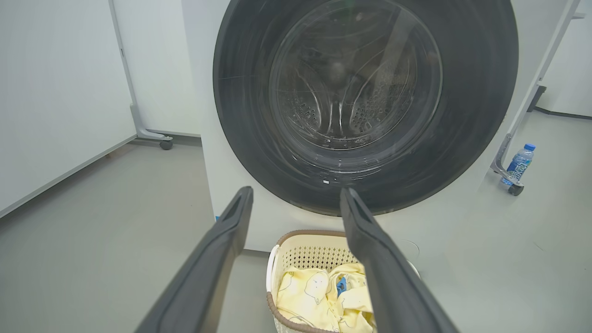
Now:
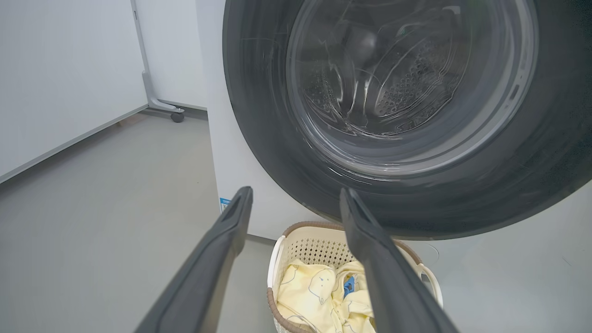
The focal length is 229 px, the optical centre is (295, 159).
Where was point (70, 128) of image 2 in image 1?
[62, 162]
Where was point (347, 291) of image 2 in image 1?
[339, 291]
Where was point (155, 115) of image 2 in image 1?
[144, 145]
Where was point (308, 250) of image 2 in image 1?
[301, 258]
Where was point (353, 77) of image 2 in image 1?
[328, 100]
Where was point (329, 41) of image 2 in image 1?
[304, 71]
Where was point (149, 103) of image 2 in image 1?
[137, 134]
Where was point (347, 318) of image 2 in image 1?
[342, 315]
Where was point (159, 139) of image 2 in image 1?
[150, 167]
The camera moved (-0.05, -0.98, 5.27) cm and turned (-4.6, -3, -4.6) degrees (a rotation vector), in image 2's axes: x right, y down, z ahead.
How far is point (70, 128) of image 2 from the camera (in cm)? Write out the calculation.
Match in image 1: (62, 162)
Lens distortion: too large to triangulate
Estimated depth ≈ 76.0 cm
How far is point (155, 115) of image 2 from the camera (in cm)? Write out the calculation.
Match in image 1: (144, 145)
Lens distortion: small
Corrected for the turn = (144, 145) rotated by (4.6, 3, 4.6) degrees = (162, 116)
Parallax in x = 162 - 155 = 7 px, too small to triangulate
Estimated depth ≈ 118.5 cm
